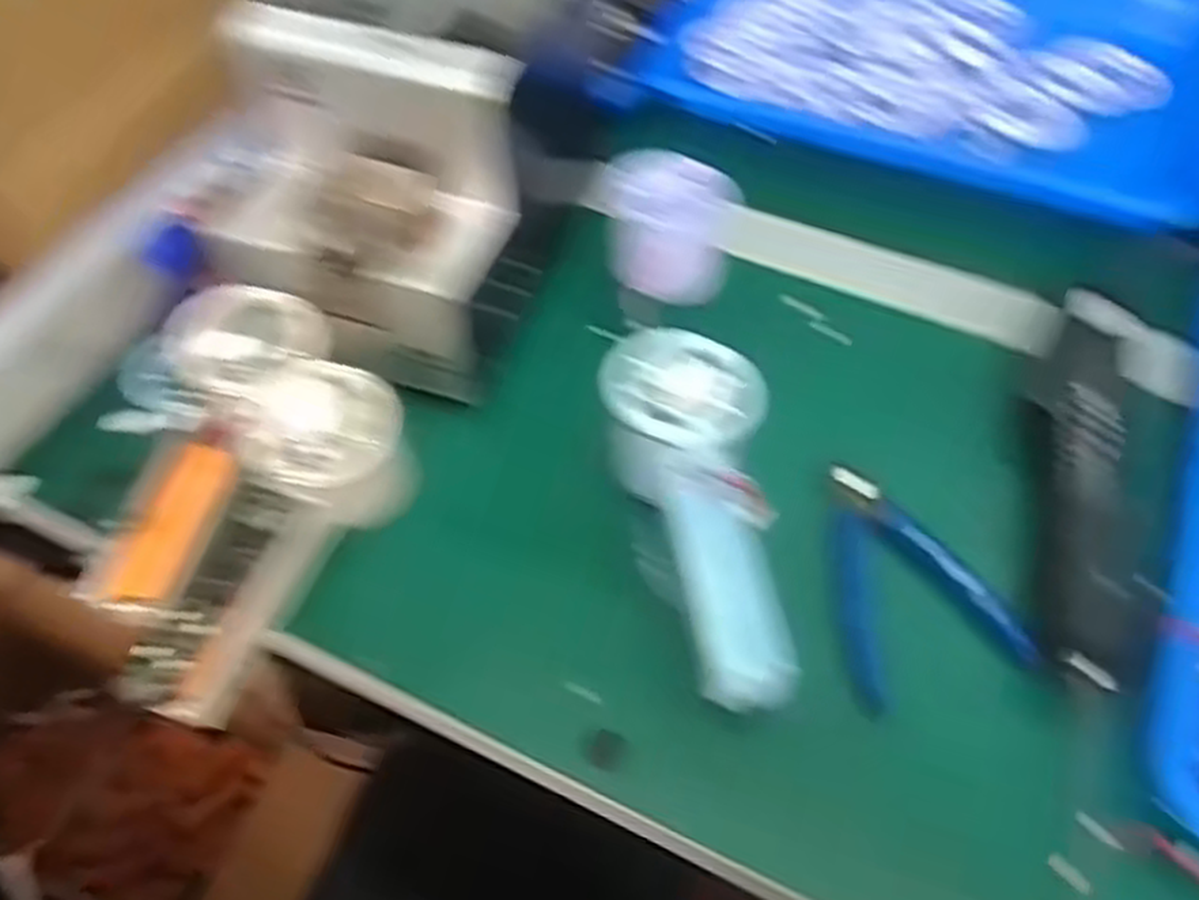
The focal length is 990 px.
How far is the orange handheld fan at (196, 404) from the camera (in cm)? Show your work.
Edge pixels: (282, 291), (81, 597)
Real size: about 15.8 cm
Size in pixels = sqrt((282 - 81)^2 + (597 - 291)^2) = 366 px
Depth = focal length * real size / size in pixels = 990 * 15.8 / 366 = 42.7 cm
